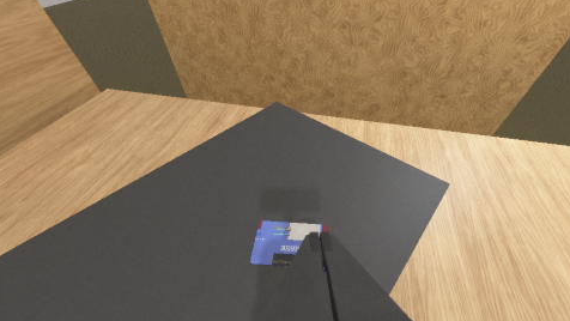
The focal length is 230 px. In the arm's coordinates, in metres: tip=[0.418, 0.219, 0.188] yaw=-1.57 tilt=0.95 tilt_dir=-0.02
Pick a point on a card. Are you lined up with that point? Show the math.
Card: pixel (280, 241)
Spot straight below the gripper: (312, 286)
Offset right in the image ≈ -0.034 m
Offset up in the image ≈ 0.050 m
Image right, in the arm's axes = (cos(yaw), sin(yaw)) = (cos(-1.57), sin(-1.57)) = (0.001, -1.000)
Image up, in the arm's axes = (-sin(yaw), cos(yaw)) = (1.000, 0.001)
Move = offset right · image right + offset up · image up = -0.034 · (0.001, -1.000) + 0.050 · (1.000, 0.001) = (0.050, 0.034) m
New position = tip + move = (0.418, 0.219) + (0.050, 0.034) = (0.468, 0.253) m
Length of the move = √(0.050² + 0.034²) = 0.060 m
Lined up (within 0.02 m)? 0.060 ≥ 0.02, so no
